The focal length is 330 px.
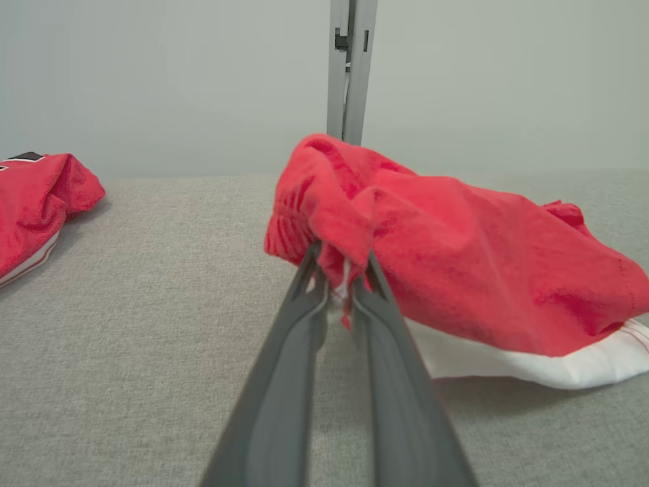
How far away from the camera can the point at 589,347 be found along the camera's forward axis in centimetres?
20.0

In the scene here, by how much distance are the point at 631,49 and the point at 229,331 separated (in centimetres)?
95.2

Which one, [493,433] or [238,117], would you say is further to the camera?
[238,117]

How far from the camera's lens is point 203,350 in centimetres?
20.6

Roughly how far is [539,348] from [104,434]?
22.3 centimetres

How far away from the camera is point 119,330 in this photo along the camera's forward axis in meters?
0.21

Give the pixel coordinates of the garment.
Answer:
(491, 277)

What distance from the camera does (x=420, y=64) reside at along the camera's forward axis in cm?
61.2

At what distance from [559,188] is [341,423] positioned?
1.305ft

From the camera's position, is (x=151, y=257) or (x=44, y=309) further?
(x=151, y=257)

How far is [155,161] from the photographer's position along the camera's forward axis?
0.64 metres

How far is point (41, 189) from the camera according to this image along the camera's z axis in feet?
0.84

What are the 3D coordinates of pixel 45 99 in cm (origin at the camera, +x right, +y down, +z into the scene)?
(-47.6, -24.5, 54.5)

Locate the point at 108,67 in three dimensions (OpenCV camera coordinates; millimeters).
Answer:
(-358, -293, 533)

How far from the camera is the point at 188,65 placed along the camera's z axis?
55.3 centimetres

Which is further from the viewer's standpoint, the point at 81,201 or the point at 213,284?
the point at 81,201

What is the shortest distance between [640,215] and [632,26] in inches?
21.91

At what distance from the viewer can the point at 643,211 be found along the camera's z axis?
368 mm
